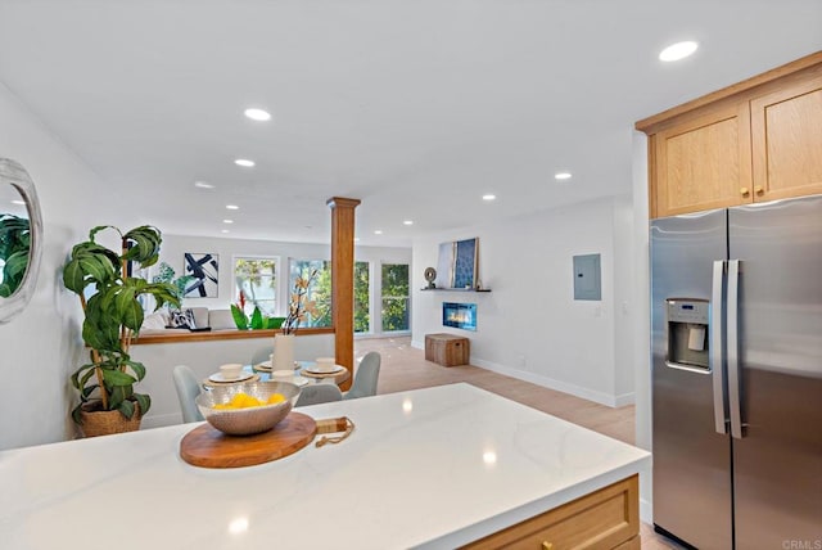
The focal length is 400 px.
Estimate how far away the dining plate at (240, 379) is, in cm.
270.1
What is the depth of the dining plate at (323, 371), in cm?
295.8
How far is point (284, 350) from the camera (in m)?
2.883
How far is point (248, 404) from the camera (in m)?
1.208
